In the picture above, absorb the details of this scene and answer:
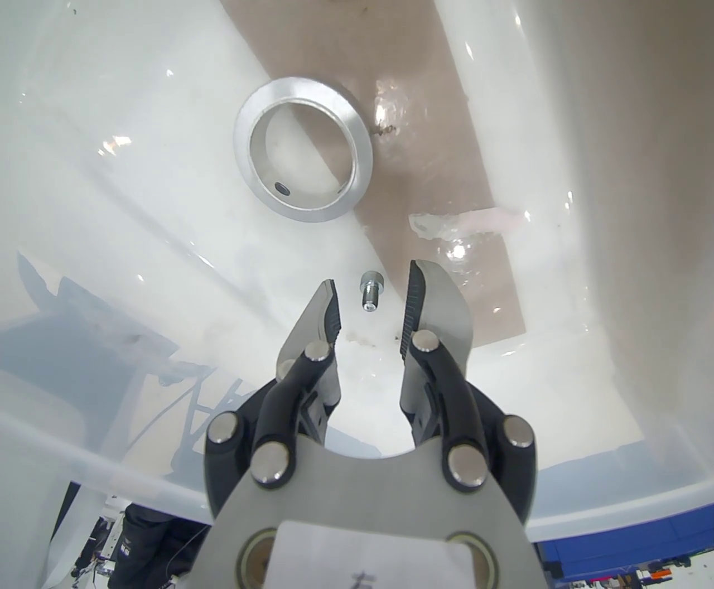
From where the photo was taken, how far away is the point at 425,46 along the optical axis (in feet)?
0.285

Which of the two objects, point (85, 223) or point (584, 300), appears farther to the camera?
point (584, 300)

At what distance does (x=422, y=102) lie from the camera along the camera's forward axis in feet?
0.319

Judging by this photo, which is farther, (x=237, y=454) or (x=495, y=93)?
(x=495, y=93)

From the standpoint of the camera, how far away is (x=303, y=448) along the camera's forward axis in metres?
0.062

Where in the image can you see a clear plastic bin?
(642, 391)

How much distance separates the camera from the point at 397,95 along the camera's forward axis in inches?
3.78

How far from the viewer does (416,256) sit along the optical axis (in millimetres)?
139

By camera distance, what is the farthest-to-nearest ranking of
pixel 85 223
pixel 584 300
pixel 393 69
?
pixel 584 300
pixel 85 223
pixel 393 69

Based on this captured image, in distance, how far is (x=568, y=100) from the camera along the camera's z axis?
0.309ft

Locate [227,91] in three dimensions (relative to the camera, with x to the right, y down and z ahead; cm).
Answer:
(-5.1, -7.0, 9.4)

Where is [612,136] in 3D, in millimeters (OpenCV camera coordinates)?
(92, -54, 95)

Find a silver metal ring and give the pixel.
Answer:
[303,150]

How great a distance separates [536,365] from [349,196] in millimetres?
186

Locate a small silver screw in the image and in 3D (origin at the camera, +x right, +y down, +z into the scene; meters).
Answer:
(368, 293), at (0.002, 0.006, 0.141)

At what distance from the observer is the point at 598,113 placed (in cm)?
9.2

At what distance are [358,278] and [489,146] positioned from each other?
0.085m

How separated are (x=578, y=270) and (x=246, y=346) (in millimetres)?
200

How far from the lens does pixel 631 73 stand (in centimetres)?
8.1

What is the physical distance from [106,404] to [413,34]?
0.553ft
